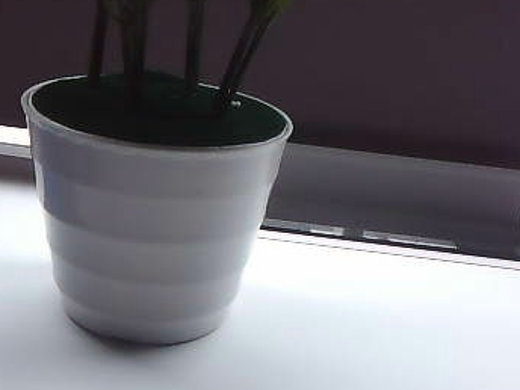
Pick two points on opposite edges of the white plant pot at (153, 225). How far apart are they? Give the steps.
True size ≈ 12.5 cm
Opposite edges: (42, 206), (256, 236)
Apparent size = √((256 − 42)² + (236 − 206)²) = 216 px
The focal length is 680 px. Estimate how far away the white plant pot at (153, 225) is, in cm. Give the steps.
Depth = focal length × true size / apparent size = 680 × 12.5 / 216 = 39.4 cm
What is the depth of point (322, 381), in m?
0.402
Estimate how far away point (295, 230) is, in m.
0.604
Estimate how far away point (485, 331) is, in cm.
47.9
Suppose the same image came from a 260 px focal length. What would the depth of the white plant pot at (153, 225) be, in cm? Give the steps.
Depth = focal length × true size / apparent size = 260 × 12.5 / 216 = 15.0 cm
